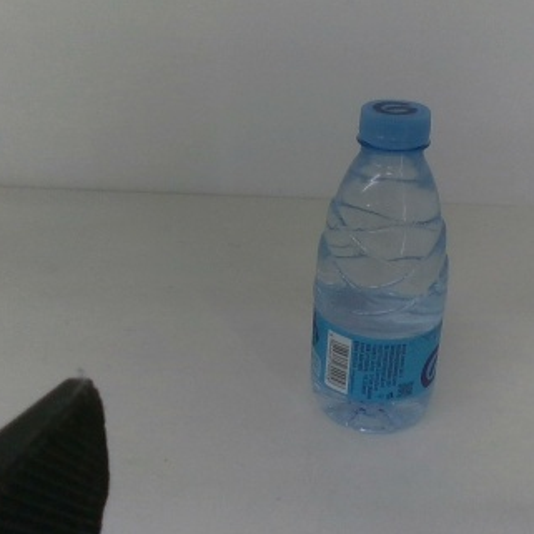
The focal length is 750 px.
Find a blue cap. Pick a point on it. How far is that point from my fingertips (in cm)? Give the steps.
Where the fingertips would meet: pixel (332, 443), depth: about 11.9 cm
Blue cap: pixel (393, 120), depth: about 32.6 cm
Forward = object depth - fingertip depth = 32.6 - 11.9 = 20.7 cm
Right of the fingertips: about 3.9 cm
Down from the fingertips: about -8.4 cm
Straight-line distance = sqrt(forward^2 + right^2 + down^2) = sqrt(20.7^2 + 3.9^2 + (-8.4)^2) = 22.7 cm
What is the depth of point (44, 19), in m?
0.577
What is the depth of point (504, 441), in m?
0.379
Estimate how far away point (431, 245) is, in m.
0.351
